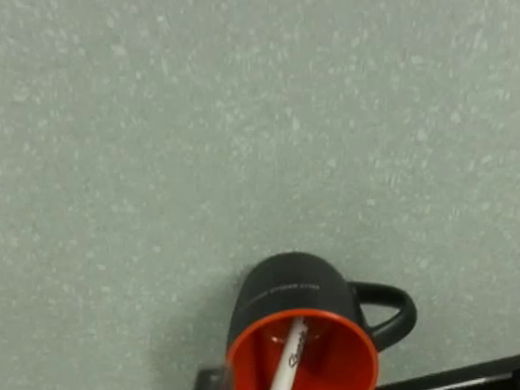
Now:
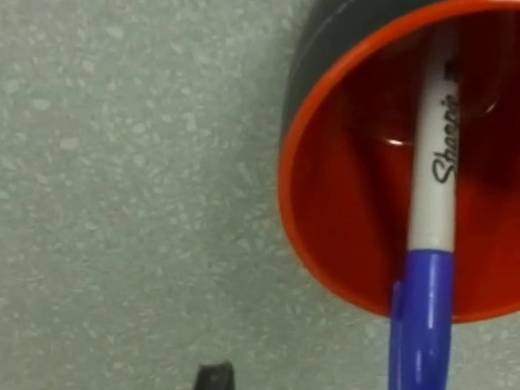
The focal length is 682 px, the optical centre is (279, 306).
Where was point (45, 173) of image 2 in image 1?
[83, 298]
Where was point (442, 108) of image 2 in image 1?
[299, 335]
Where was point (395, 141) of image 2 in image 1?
[273, 338]
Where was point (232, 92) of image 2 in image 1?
[200, 290]
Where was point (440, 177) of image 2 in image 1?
[291, 364]
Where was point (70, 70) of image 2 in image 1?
[124, 257]
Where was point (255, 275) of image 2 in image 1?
[173, 383]
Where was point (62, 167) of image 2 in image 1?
[95, 298]
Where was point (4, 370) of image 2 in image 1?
out of view
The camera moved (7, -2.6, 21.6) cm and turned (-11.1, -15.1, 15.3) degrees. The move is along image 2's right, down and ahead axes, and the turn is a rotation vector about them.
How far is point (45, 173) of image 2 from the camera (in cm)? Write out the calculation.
Same point in image 1: (83, 298)
Lens distortion: small
Without the rotation = (83, 298) rotated by (11.1, 15.1, -15.3) degrees = (252, 195)
Parallax in x = 252 − 45 = 207 px
Pixels from centre = 252 − 279 = -27 px
Depth = (focal length × move right − pixels from centre × move ahead) / parallax = (682 × 7 − (-27) × 21.6) / 207 = (4774 − (-583.2)) / 207 = 5357.2 / 207 = 25.9 cm
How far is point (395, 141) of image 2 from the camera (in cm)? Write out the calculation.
Same point in image 1: (273, 338)
Lens distortion: small
Without the rotation = (273, 338) rotated by (11.1, 15.1, -15.3) degrees = (447, 180)
Parallax in x = 447 − 395 = 52 px
Pixels from centre = 447 − 279 = 168 px
Depth = (focal length × move right − pixels from centre × move ahead) / parallax = (682 × 7 − 168 × 21.6) / 52 = (4774 − 3628.8) / 52 = 1145.2 / 52 = 22.0 cm
